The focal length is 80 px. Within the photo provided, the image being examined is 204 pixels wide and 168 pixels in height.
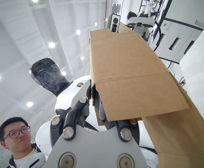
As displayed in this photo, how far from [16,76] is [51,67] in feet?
13.081

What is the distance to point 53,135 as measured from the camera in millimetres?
62

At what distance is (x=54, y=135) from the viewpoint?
0.062 m

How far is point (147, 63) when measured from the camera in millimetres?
79

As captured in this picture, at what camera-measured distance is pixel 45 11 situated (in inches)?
128.19

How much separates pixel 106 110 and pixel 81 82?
37.0 centimetres

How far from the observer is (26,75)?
3.236 meters

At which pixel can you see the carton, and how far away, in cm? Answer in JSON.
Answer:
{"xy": [127, 71], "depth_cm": 8.1}

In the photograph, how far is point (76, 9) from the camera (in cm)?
385.4

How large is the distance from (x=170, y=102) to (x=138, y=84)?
30mm

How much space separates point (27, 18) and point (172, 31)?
15.586 ft

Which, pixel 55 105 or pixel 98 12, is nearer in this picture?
pixel 55 105

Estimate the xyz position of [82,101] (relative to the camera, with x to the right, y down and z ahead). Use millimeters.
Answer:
(-18, 21, 85)

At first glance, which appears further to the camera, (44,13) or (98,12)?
(98,12)

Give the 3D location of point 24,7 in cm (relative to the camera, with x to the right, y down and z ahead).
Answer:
(-296.0, -303.7, 262.3)

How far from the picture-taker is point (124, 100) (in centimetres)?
6.7

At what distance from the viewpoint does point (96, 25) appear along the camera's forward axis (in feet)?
16.019

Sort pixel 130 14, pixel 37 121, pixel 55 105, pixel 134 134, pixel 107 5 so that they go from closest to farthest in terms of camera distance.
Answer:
pixel 134 134
pixel 55 105
pixel 130 14
pixel 37 121
pixel 107 5
